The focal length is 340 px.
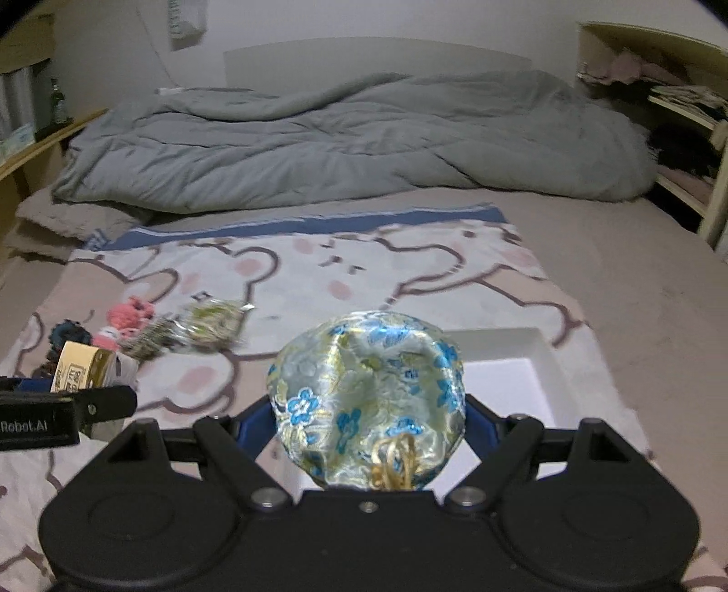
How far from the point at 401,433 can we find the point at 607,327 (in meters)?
0.489

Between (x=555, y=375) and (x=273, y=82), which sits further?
(x=273, y=82)

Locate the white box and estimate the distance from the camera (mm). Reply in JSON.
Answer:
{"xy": [510, 383], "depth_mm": 355}

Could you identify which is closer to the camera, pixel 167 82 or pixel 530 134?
pixel 530 134

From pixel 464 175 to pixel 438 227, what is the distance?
10.54 inches

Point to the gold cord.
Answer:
[394, 462]

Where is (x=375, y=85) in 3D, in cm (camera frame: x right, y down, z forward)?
(1.1, -74.1, 90.6)

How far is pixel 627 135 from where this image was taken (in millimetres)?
704

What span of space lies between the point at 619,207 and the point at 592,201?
0.093m

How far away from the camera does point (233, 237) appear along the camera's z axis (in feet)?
1.911

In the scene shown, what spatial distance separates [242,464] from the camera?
0.065m

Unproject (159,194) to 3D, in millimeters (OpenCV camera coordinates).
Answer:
(-501, -289, 648)

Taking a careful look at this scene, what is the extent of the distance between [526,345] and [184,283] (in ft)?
1.700

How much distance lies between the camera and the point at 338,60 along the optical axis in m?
0.930

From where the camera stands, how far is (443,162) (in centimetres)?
73.5

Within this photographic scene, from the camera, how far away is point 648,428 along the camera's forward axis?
304 millimetres

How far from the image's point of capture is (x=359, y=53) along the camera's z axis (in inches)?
36.08

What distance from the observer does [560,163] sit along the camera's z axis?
74.2 centimetres

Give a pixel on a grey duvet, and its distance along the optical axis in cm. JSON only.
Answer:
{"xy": [346, 141], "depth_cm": 75.3}

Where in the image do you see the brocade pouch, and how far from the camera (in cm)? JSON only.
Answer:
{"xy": [366, 396], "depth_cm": 11.1}

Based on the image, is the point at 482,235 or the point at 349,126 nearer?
the point at 482,235
